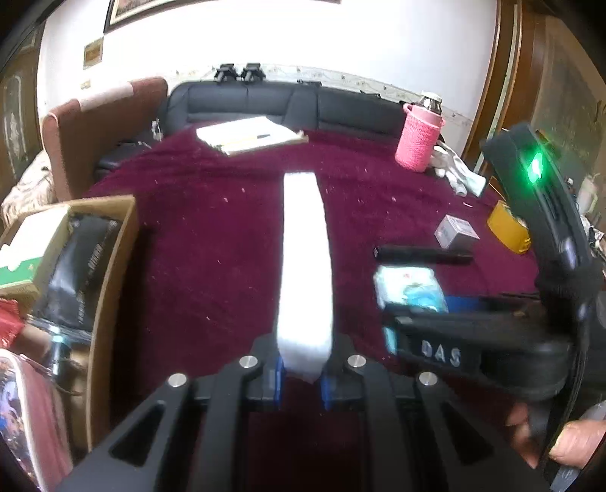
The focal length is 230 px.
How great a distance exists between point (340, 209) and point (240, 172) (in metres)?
0.152

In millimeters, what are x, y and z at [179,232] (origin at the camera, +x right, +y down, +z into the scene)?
(-121, -22, 206)

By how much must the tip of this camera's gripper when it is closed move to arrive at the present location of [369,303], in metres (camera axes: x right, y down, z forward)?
(0.055, 0.005, 0.050)

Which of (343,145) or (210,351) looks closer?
(210,351)

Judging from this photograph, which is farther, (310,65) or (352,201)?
(310,65)

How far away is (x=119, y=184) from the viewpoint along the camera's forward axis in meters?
0.247

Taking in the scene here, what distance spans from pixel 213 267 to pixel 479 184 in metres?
0.569

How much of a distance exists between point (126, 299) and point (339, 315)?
0.167m

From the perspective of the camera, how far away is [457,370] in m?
0.081

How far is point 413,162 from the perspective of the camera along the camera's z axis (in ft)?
1.438

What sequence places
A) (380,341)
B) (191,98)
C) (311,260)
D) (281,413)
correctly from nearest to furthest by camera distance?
(311,260)
(281,413)
(380,341)
(191,98)

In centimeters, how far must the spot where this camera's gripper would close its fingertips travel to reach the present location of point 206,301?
7.5

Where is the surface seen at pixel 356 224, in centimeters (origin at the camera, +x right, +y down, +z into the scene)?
(6.1, -3.4, 25.8)

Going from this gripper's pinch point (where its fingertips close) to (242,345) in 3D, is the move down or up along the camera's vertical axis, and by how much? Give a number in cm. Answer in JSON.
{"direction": "down", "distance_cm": 2.4}

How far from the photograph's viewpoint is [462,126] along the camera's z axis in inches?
51.70

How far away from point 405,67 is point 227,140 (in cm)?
153.4

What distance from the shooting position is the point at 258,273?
186mm

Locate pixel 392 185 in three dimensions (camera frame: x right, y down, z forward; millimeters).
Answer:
(154, -118, 365)

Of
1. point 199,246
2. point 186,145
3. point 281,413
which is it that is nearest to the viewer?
point 281,413

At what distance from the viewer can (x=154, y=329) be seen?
13.2 cm

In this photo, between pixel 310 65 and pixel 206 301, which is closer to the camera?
pixel 206 301

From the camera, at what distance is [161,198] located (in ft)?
0.790

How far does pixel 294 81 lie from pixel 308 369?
1.653 m

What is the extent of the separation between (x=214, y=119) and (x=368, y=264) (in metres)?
1.372

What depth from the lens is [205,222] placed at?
0.221m

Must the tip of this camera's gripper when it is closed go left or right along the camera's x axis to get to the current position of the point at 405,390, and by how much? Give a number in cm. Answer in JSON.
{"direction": "right", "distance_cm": 3.5}

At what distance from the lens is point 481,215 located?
369 millimetres
